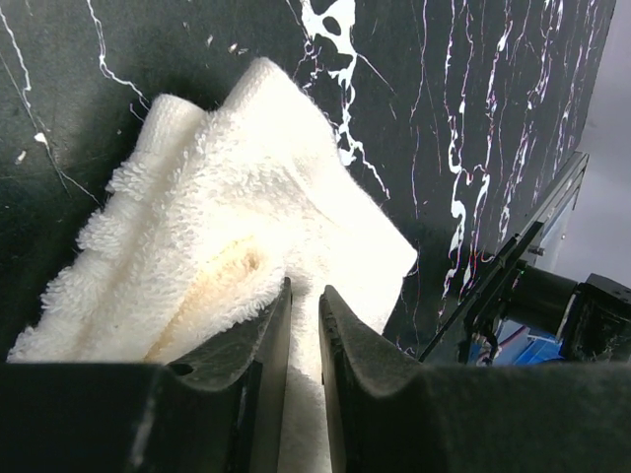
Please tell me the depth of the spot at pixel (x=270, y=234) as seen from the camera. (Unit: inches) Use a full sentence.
Along the camera's viewing axis, the spot at pixel (x=270, y=234) is 4.7 in out.
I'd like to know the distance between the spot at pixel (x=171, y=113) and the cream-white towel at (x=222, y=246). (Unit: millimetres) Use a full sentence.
The distance from the spot at pixel (x=171, y=113) to the cream-white towel at (x=222, y=246) is 34 mm.
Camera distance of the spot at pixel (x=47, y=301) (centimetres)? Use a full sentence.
Relative to the camera, the spot at pixel (x=47, y=301) sits at a depth of 9.2 cm.
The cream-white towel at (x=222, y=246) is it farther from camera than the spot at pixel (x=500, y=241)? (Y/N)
N
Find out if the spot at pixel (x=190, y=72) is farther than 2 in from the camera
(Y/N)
Y
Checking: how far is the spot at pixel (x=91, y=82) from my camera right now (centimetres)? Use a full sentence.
The range from the camera to the spot at pixel (x=91, y=82) is 9.0 cm.
